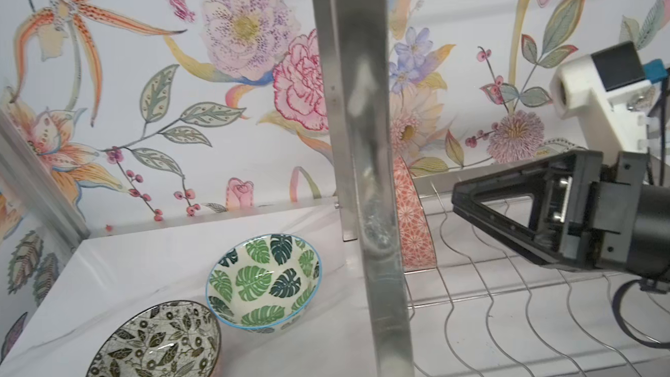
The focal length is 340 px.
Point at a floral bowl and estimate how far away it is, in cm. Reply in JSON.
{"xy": [265, 278], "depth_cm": 41.1}
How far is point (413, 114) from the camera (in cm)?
50.8
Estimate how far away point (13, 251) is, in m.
0.48
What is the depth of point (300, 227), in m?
0.49
